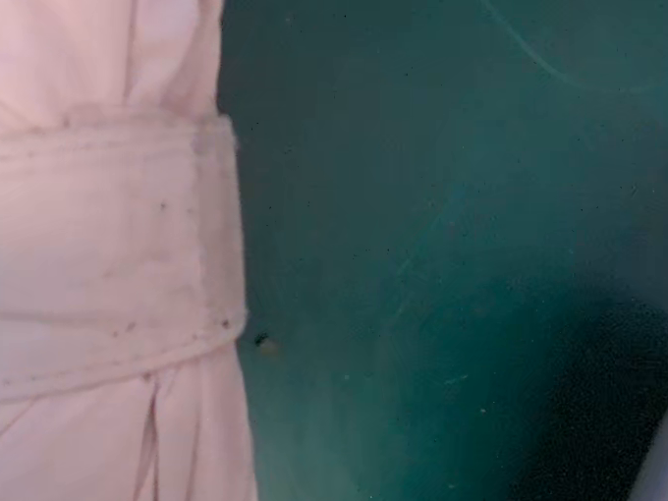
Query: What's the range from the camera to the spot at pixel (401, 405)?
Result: 160 mm
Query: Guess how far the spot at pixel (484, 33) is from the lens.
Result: 157 mm
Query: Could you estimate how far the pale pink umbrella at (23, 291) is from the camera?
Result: 77 mm
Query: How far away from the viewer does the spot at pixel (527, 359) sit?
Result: 175 mm
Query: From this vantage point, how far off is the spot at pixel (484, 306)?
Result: 167 mm
